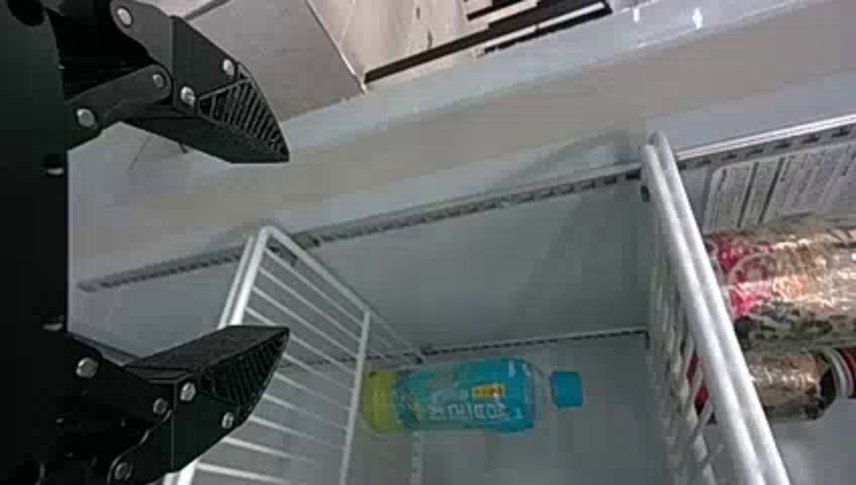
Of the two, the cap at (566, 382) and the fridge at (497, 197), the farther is the cap.
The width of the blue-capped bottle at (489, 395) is 2 in.
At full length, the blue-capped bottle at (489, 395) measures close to 8 in.
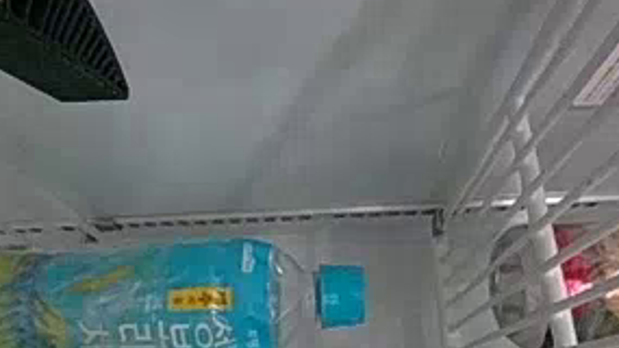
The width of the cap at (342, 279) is 1 in.
